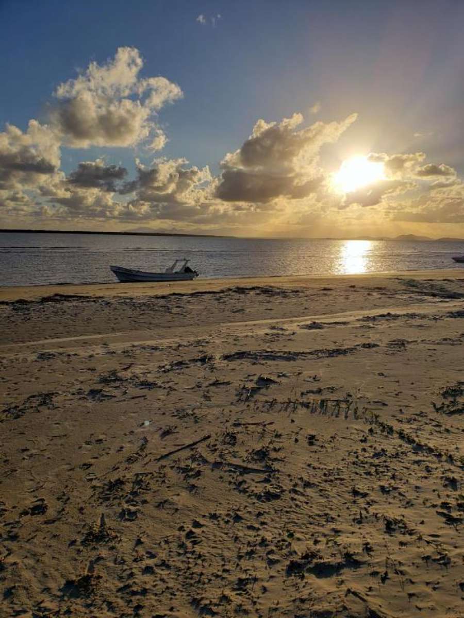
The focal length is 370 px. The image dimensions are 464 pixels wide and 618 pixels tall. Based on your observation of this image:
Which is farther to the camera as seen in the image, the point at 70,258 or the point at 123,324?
the point at 70,258

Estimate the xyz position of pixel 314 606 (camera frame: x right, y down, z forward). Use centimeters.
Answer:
(66, 238, 295)

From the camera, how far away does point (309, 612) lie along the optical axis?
2904 millimetres

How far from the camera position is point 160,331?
12195 mm

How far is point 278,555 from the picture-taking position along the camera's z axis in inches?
135

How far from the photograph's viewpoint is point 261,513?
399 centimetres

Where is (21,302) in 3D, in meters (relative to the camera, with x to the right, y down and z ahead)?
(-10.39, -0.32, 18.25)

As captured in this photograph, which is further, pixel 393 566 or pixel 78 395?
pixel 78 395

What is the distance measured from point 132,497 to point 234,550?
139cm

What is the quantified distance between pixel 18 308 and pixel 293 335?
1233 centimetres

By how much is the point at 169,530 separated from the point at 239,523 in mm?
724

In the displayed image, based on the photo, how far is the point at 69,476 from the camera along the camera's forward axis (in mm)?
4652

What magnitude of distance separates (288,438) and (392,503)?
1699 mm

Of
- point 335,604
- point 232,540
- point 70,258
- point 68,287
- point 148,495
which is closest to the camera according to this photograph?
point 335,604

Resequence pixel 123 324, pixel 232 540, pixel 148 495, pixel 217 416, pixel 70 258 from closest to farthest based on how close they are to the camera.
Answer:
pixel 232 540
pixel 148 495
pixel 217 416
pixel 123 324
pixel 70 258

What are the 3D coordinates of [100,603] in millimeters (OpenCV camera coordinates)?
(-1078, 2416, 3029)

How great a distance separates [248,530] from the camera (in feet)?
12.3

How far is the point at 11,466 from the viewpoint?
16.0 feet

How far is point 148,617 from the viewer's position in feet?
9.58

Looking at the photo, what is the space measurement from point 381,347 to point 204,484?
6861 mm

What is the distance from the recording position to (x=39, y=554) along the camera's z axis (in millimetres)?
3502

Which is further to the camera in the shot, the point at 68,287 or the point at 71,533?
the point at 68,287

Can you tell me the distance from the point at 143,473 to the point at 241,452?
4.35 ft
